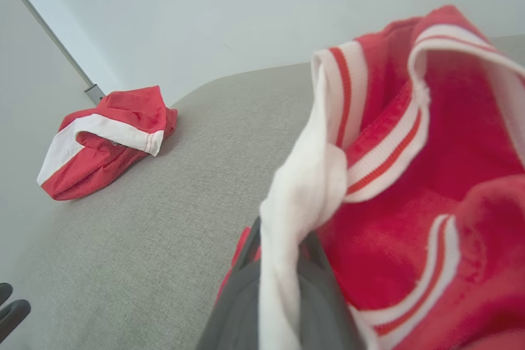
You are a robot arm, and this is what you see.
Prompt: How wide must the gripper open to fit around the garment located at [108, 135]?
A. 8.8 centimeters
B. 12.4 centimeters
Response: A.

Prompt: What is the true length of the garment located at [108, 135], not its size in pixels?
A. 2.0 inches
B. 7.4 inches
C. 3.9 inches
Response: B.

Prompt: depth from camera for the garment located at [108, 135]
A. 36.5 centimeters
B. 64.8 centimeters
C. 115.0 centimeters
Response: A.

